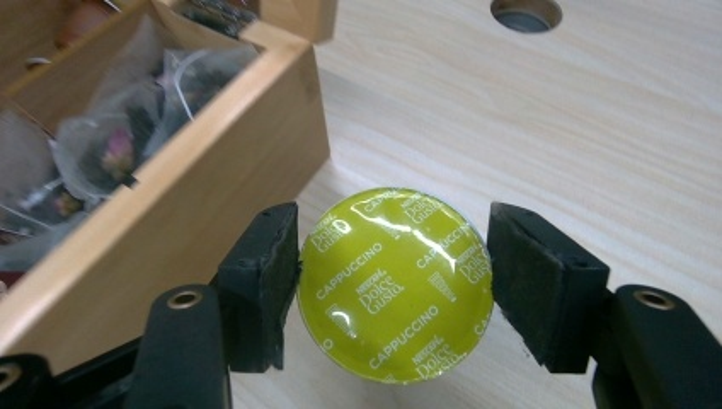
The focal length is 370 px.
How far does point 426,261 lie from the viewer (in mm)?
85

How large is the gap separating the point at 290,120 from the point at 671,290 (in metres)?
0.18

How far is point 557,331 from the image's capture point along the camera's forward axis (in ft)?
0.22

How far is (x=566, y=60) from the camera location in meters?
0.24

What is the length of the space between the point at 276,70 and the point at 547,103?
0.549ft

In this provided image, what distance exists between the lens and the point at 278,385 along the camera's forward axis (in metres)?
0.15

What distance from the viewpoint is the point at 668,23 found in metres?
0.25

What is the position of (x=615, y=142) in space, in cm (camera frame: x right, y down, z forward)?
(14.3, -3.5, 20.6)

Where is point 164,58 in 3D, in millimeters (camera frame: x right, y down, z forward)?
(-88, -66, 166)

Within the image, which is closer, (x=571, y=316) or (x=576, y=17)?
(x=571, y=316)

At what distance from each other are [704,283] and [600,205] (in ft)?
0.17

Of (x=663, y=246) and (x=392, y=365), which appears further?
(x=663, y=246)

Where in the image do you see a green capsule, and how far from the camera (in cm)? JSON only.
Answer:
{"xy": [395, 285], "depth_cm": 8.3}

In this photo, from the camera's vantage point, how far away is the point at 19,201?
129mm

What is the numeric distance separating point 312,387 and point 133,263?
3.33 inches

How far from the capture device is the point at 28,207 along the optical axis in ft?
0.42

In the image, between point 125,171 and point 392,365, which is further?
point 125,171

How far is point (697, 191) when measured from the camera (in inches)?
7.43
